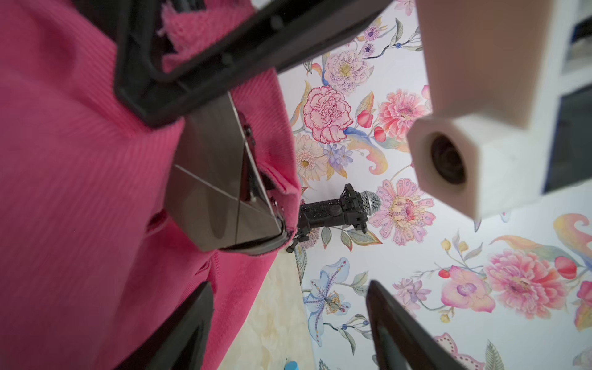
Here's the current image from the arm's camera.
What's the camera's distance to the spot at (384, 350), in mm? 81 millimeters.
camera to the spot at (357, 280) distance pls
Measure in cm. 54.1 centimeters.
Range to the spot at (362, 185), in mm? 538 millimeters.
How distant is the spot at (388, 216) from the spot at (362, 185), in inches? 3.7 inches.
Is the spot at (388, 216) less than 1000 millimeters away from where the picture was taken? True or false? True.
